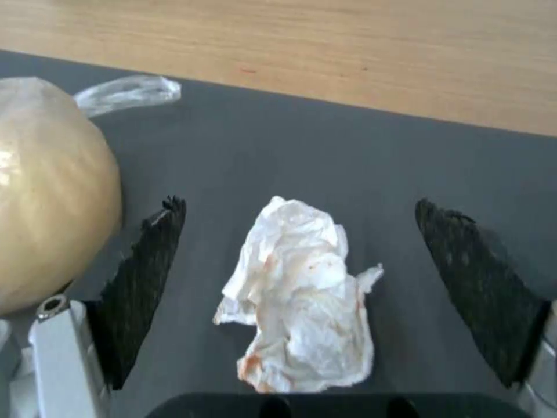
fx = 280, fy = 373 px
In camera coordinates, the crumpled tissue @ (301, 295) has a depth of 11.1 cm.
From where the picture was taken, the spot at (381, 177) is about 18.0 cm away.
Depth comparison of the spot at (486, 386) and the spot at (103, 25): the farther is the spot at (103, 25).
